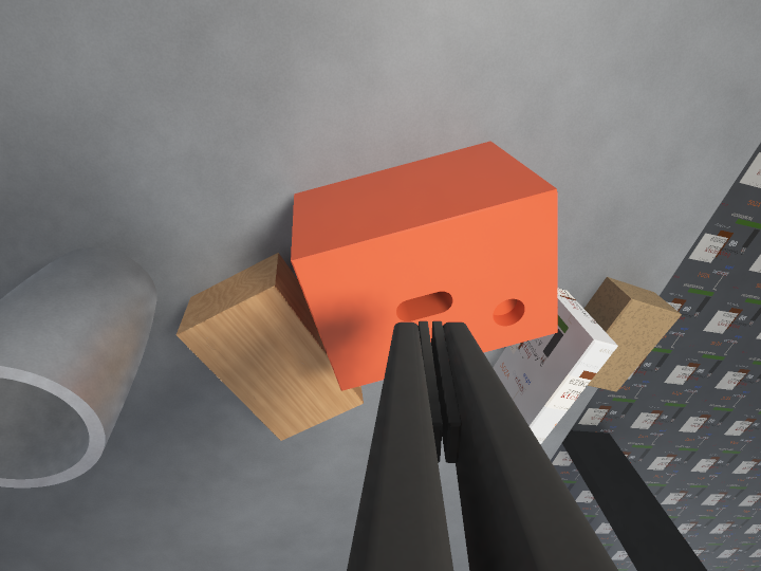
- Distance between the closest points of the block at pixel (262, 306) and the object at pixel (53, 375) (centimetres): 1.1 cm
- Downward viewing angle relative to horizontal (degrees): 57°
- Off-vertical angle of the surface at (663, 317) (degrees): 89°
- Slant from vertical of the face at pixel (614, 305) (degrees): 0°
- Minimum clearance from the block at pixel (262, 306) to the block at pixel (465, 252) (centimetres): 0.7 cm
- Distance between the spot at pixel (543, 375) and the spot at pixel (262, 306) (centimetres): 13.7 cm
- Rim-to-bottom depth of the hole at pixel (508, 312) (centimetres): 0.7 cm
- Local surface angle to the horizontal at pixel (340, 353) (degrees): 0°
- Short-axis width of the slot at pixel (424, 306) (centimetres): 0.9 cm
